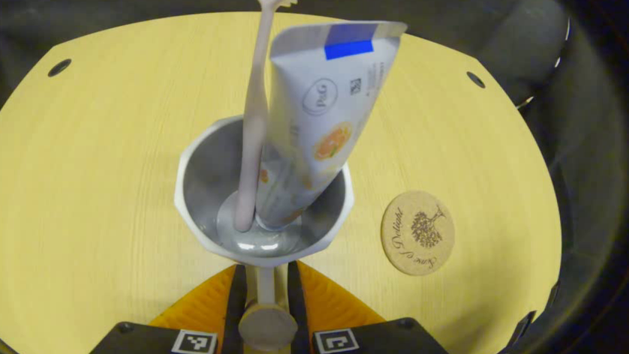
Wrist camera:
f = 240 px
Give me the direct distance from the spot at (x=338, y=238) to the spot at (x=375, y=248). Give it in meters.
My estimate is 0.04 meters.
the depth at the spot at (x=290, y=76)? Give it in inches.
That's 2 inches.
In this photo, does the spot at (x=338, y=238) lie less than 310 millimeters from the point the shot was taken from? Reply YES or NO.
YES.
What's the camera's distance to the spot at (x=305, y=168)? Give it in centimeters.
It's about 9 centimeters away.
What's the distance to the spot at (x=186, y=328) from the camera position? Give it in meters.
Its depth is about 0.07 meters.
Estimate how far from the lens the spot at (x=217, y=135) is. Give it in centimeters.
Maybe 11 centimeters.
